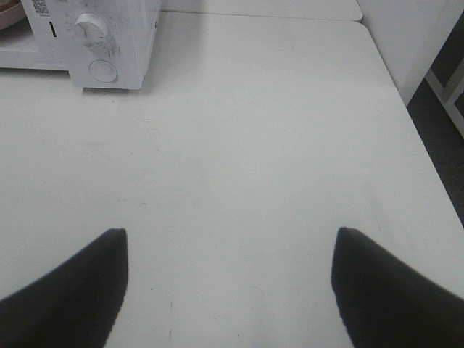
Would the round door button seen at (104, 72) be cut away before the middle if you cropped the photo bit by bit from its right side? -> No.
If the image were rotated by four quarter turns, would the microwave seen at (98, 40) sit on the right or left? -> Left.
